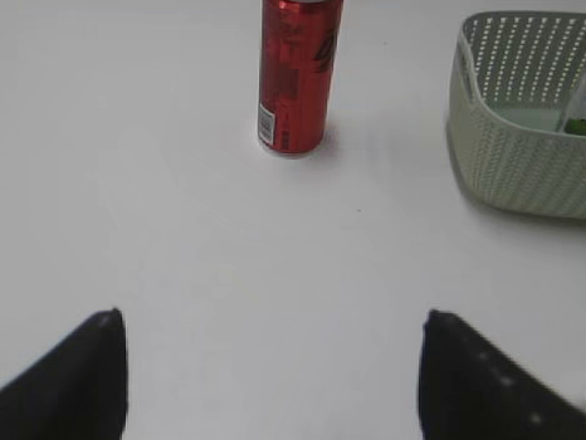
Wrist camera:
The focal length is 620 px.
**How far away does the basket at (536, 166) sit from the point where this was shot? [inches] Reply in plain English.**
Close to 17 inches.

**What is the distance between the camera and pixel (479, 38)? [inches] Reply in plain English.**
Depth: 21 inches.

**Using depth, how far is pixel (38, 236) from the basket at (536, 166)? [inches] Reply in plain English.**
Around 14 inches, point to point.

**how far is it pixel (458, 87) to pixel (479, 38)
[inches] Reply in plain English.**
It's about 2 inches.

**Tell me the distance between the camera and pixel (458, 87). [inches] Reply in plain English.**
20 inches.

**Say the depth of pixel (345, 390). [inches] Reply in plain English.**
Its depth is about 15 inches.

**What's the distance from my viewpoint to pixel (268, 92)? [inches] Reply in plain English.**
19 inches from the camera.

